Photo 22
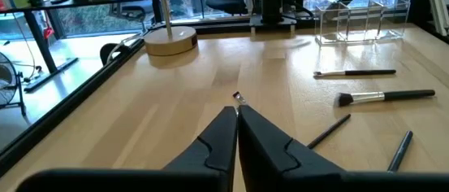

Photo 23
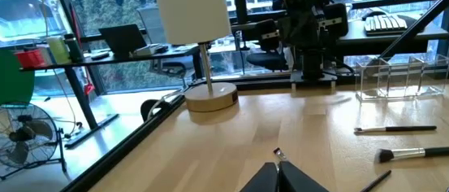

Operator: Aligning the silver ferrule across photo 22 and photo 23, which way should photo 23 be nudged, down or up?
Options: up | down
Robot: up
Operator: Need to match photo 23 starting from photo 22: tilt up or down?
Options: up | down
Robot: up
